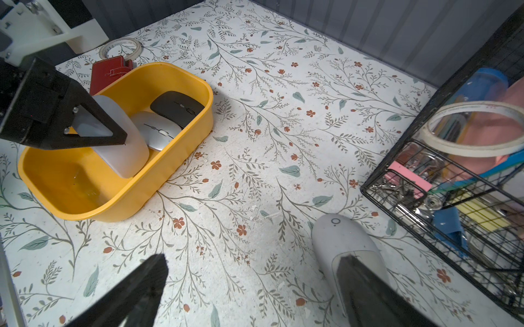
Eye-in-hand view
Query: Suppose you stand behind the camera facing the same way. Which shoulder, left or right, is the white scroll-wheel mouse at x=341, y=239 closer to?
Result: right
Query: For a person standing where the camera is and facing the same way, which hand, right or left, is nearer to the white scroll-wheel mouse at x=341, y=239?
Result: right
